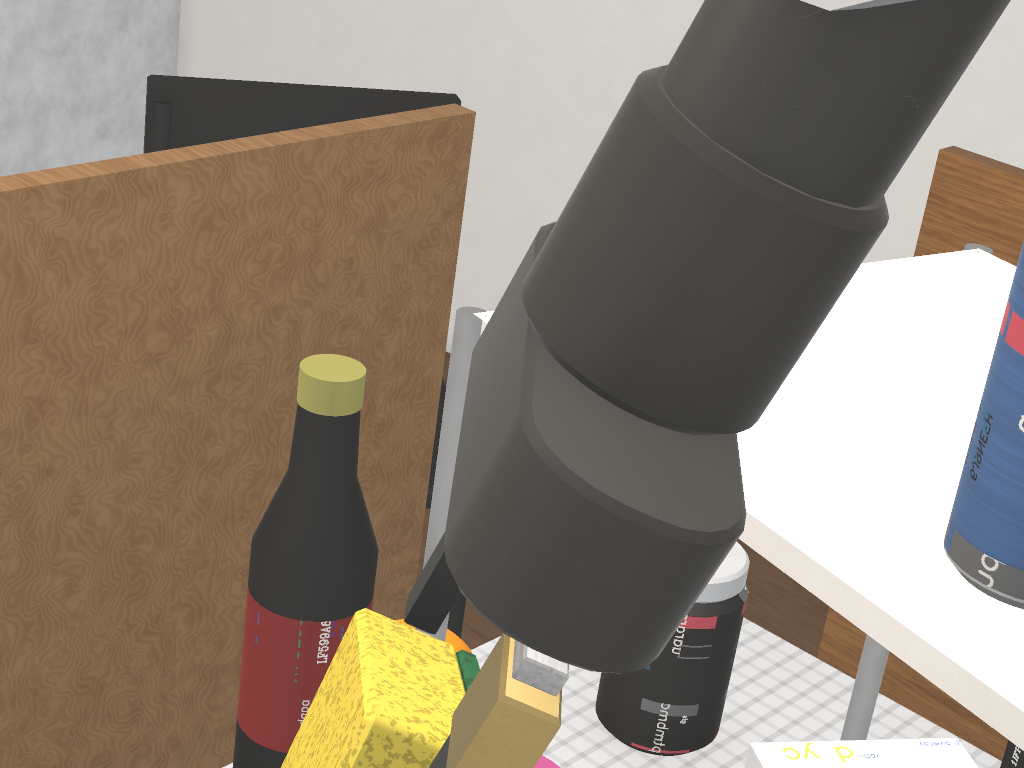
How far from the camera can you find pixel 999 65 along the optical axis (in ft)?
9.828

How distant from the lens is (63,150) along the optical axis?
3.709 m

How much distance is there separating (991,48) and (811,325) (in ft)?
9.145

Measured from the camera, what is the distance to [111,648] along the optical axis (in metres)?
1.120

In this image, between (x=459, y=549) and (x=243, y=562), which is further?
(x=243, y=562)

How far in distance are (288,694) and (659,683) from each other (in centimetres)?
20.6

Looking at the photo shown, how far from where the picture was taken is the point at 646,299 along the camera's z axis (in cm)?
35.2

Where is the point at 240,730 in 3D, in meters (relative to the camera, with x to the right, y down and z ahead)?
(-0.132, 0.169, 0.873)

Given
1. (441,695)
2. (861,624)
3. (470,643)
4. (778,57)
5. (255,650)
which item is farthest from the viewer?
(470,643)

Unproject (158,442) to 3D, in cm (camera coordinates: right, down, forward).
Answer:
(-21.4, 3.5, 108.3)

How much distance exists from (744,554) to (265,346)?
346mm

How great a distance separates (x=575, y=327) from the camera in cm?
36.2

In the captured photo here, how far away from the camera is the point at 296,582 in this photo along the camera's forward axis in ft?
2.691

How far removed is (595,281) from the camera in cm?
35.8

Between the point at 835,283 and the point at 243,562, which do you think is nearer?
the point at 835,283

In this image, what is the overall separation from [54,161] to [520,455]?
3.517m

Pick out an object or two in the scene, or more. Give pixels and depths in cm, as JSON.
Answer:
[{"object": "bottle", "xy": [305, 564], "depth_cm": 81.8}]

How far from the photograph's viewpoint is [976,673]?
484 millimetres
